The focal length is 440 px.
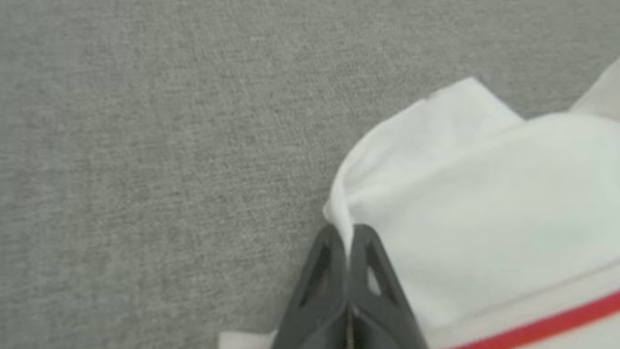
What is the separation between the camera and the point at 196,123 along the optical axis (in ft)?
0.407

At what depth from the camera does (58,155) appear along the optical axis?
0.114 meters

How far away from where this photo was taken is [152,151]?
0.384ft

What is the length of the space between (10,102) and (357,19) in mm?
109

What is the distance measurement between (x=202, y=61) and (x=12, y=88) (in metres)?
0.050

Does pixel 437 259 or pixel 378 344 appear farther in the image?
pixel 437 259

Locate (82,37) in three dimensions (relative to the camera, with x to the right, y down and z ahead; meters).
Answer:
(-0.067, -0.041, 0.141)

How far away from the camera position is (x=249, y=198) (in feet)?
0.366

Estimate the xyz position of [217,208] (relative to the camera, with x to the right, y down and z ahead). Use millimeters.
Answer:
(-22, 8, 109)

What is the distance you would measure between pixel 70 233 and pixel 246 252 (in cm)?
3.8

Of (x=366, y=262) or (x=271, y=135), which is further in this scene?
(x=271, y=135)

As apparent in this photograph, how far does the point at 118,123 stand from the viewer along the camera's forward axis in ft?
0.399

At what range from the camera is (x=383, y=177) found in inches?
4.37

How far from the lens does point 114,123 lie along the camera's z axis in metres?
0.122

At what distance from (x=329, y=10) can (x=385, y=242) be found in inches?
3.85

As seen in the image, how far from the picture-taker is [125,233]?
103mm

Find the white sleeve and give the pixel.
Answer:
(502, 194)
